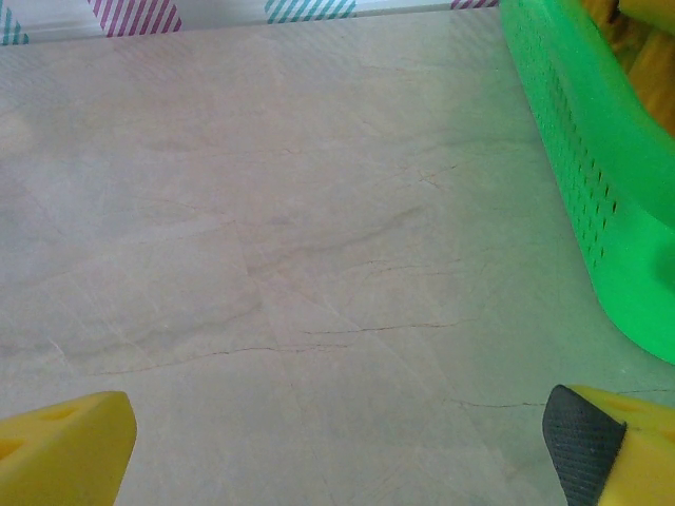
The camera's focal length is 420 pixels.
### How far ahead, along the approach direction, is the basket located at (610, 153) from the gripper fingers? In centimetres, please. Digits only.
3.6

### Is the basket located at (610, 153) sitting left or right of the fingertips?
right

